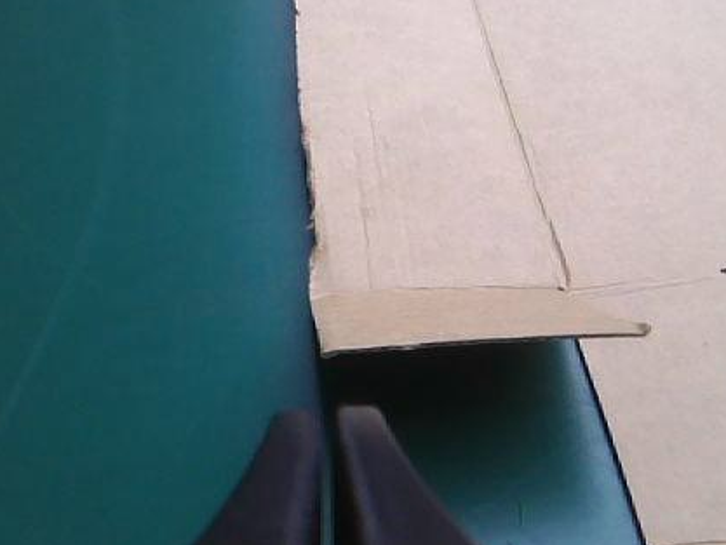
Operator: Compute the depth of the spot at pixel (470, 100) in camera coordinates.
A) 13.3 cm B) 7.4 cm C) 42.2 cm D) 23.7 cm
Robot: C)
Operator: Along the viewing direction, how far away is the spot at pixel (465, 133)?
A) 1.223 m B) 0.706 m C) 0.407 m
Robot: C)
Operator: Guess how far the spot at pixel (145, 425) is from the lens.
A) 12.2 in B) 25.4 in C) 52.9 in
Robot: A)
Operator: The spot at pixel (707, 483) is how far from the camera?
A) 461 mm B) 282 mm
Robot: B)
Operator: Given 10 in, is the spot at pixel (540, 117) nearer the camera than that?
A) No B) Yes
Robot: A)
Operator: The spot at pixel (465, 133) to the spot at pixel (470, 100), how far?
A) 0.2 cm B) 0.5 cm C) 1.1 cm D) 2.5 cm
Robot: D)
